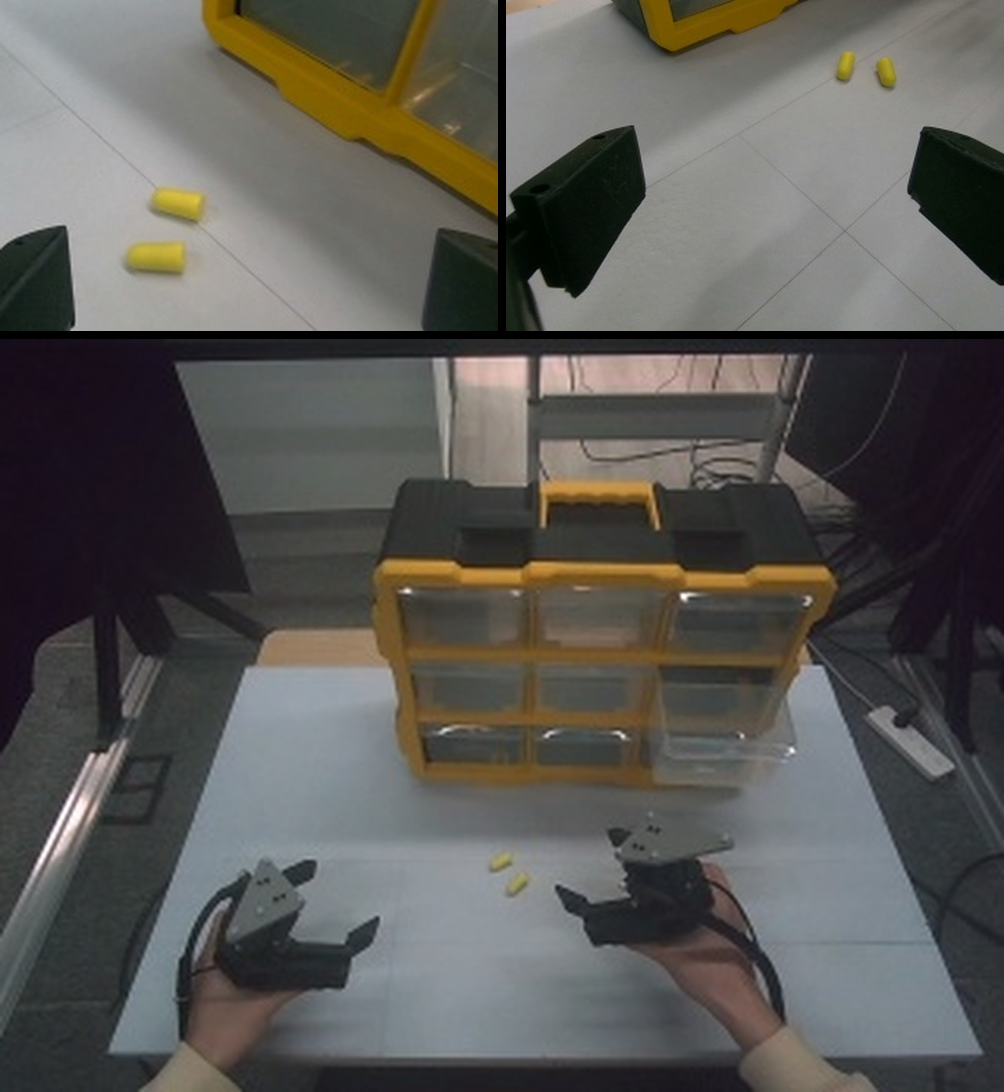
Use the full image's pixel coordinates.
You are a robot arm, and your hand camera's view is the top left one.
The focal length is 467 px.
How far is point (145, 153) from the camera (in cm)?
24.8
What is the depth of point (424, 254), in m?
0.210
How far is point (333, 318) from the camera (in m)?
0.190
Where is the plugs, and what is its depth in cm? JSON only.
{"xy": [155, 256], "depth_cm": 19.5}
